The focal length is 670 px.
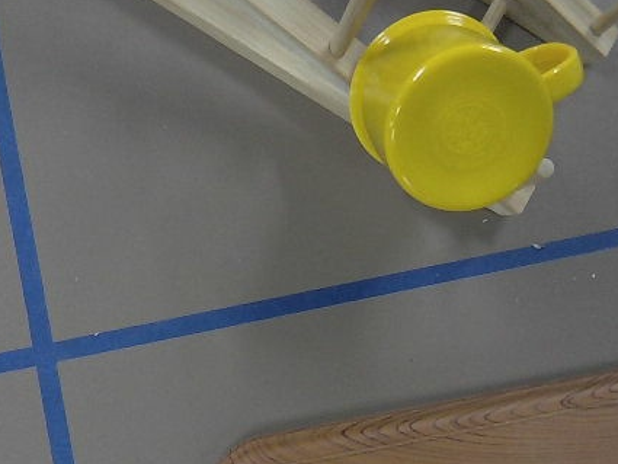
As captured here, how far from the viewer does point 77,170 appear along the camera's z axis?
1.122 ft

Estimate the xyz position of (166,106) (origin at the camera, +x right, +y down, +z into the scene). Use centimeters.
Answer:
(-7.5, -6.5, 35.3)

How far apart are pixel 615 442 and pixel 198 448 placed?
21.3 centimetres

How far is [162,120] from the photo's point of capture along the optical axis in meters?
0.352

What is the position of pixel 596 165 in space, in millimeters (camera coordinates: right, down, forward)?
(159, -37, 385)

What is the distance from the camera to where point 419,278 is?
36.1cm

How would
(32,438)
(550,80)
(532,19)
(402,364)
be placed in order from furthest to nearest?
(532,19) → (402,364) → (32,438) → (550,80)

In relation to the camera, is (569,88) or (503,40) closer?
(569,88)

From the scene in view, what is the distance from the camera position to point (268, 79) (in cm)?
36.3

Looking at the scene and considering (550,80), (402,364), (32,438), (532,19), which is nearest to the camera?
(550,80)

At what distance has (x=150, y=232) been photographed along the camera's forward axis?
0.343 meters

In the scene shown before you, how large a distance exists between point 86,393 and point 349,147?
186mm

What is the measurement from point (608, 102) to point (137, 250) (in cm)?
27.3

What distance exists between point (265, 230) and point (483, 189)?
0.121 meters

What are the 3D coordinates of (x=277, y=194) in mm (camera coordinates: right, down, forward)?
(-17, -20, 356)

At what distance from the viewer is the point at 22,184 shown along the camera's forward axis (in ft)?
1.104

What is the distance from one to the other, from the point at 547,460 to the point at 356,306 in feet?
0.403

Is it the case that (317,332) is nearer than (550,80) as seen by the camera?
No

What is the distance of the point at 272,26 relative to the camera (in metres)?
0.313

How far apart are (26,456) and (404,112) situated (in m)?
0.241

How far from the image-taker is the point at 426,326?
0.358 m

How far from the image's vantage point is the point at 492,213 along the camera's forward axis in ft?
1.223
